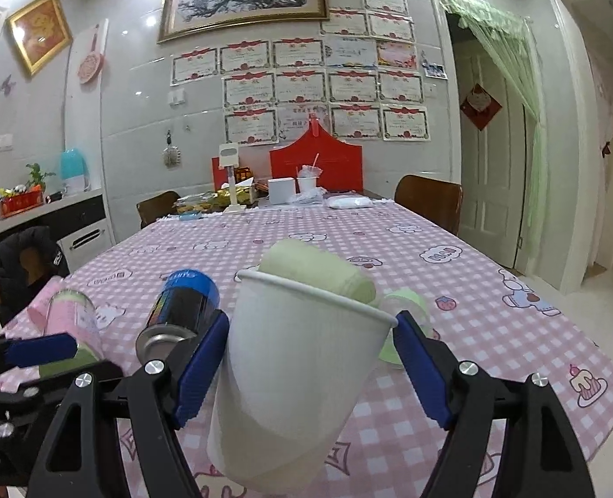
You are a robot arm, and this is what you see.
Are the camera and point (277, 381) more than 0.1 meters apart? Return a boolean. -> False
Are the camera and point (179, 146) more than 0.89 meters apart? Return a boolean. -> True
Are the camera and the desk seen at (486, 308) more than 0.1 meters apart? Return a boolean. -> True
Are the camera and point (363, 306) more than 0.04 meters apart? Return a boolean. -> True
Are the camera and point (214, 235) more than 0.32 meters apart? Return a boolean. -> True
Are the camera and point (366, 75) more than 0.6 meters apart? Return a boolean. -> True
